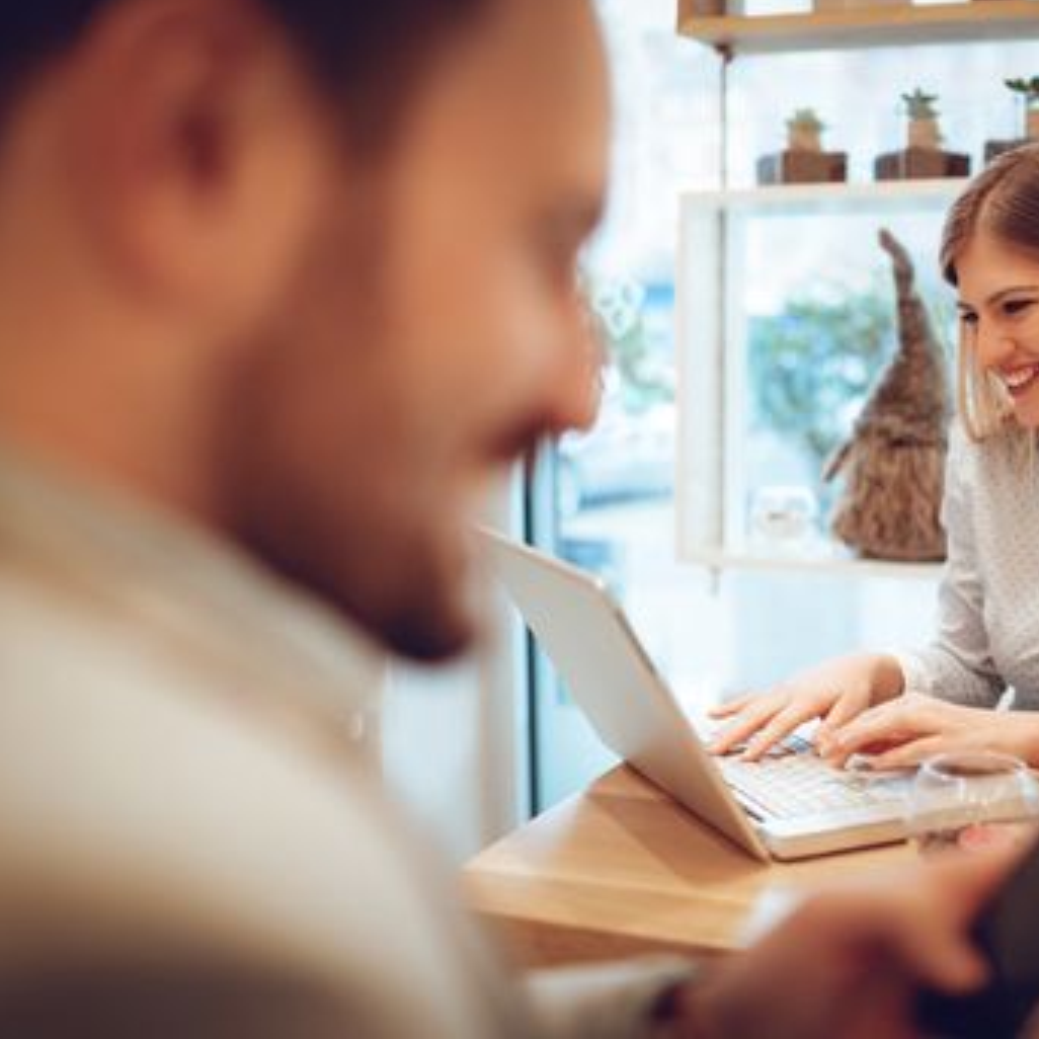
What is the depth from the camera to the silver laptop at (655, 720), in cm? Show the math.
Edge pixels: (492, 563), (910, 834)
Actual size parallel to the image plane ~ 45.0 cm
Size in the image = sqrt((910 - 492)**2 + (834 - 563)**2) = 498 px
Focal length ~ 1490 px
Distance from the camera = focal length * actual size / size in the image = 1490 * 45.0 / 498 = 134.6 cm
